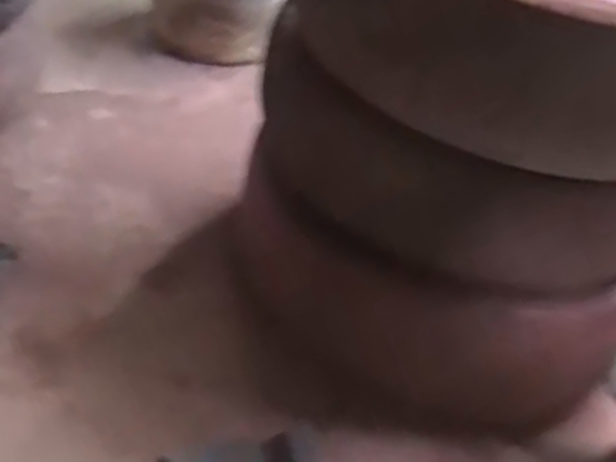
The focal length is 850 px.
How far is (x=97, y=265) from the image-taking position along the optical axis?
113.7 centimetres

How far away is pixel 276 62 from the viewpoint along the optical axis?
1.098 meters

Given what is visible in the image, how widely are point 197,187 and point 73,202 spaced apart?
19.3 centimetres

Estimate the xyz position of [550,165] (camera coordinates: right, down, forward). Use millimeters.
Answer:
(233, -64, 851)

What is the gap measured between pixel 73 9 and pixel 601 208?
1203 millimetres

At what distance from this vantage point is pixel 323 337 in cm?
99.7

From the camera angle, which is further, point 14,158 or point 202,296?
point 14,158

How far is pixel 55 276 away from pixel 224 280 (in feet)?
0.768

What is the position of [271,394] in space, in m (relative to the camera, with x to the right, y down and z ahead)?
(-0.043, 0.185, 0.981)

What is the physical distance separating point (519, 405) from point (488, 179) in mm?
288

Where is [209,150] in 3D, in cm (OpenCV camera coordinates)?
(-16.0, -13.0, 136.7)

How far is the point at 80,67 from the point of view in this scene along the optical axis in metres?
1.516

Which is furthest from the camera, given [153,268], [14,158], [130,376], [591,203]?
[14,158]

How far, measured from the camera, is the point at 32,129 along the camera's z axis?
1309mm

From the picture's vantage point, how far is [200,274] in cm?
109.3

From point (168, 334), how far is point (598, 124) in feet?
1.790

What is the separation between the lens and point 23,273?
1104 mm

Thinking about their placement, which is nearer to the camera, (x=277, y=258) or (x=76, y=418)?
(x=76, y=418)

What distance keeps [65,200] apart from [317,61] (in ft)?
1.499

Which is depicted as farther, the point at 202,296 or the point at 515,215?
the point at 202,296

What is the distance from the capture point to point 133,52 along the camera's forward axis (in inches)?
61.99

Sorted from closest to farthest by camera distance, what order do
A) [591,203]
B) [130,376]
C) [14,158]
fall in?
[591,203]
[130,376]
[14,158]

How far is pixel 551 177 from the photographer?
86.8 cm
